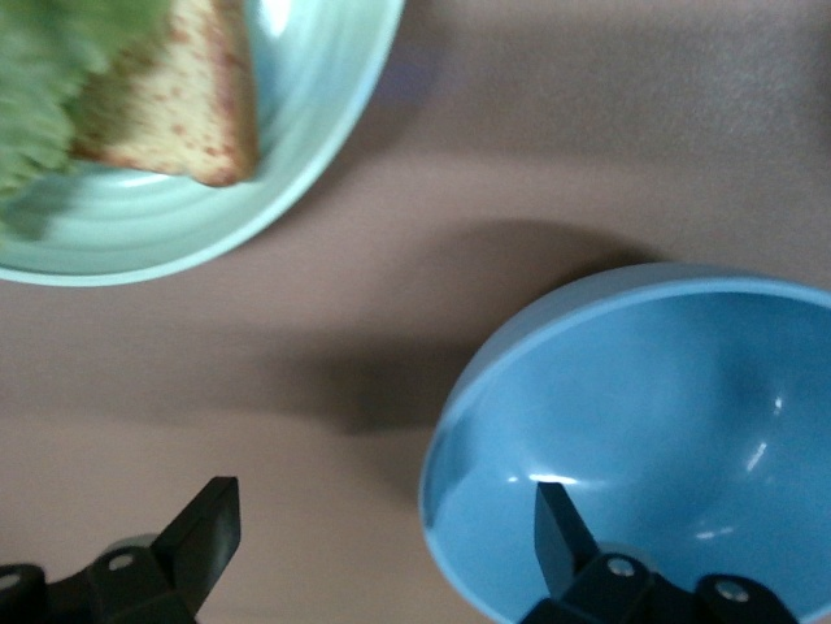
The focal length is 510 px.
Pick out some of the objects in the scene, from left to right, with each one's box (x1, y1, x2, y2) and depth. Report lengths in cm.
- light green plate: [0, 0, 404, 286]; 13.0 cm
- green lettuce leaf: [0, 0, 170, 200]; 10.3 cm
- bread slice: [73, 0, 258, 186]; 12.0 cm
- blue bowl: [419, 264, 831, 623]; 17.9 cm

